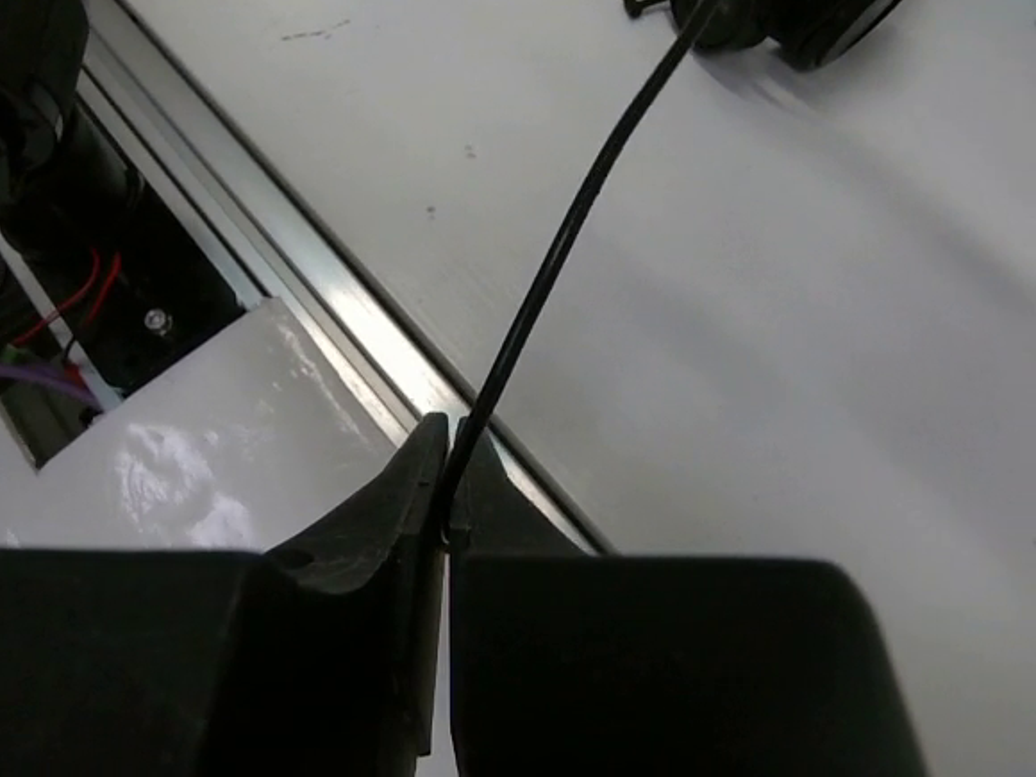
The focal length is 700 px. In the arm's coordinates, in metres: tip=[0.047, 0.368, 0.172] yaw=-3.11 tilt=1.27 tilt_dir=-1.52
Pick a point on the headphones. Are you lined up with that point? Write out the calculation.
Headphones: pixel (824, 16)
Going straight down, the gripper lands at: (488, 535)
Error right in the picture: about 0.167 m
Error up in the picture: about 0.240 m
Picture right, in the arm's axes = (cos(yaw), sin(yaw)) = (cos(-3.11), sin(-3.11)) = (-1.000, -0.032)
Picture up, in the arm's axes = (-sin(yaw), cos(yaw)) = (0.032, -1.000)
Move = error right * picture right + error up * picture up = 0.167 * (-1.000, -0.032) + 0.240 * (0.032, -1.000) = (-0.159, -0.245) m
New position = tip + move = (0.047, 0.368) + (-0.159, -0.245) = (-0.112, 0.123) m
Distance to move = sqrt((-0.159)^2 + (-0.245)^2) = 0.292 m
Lined up (within 0.02 m)? 0.292 >= 0.02, so no
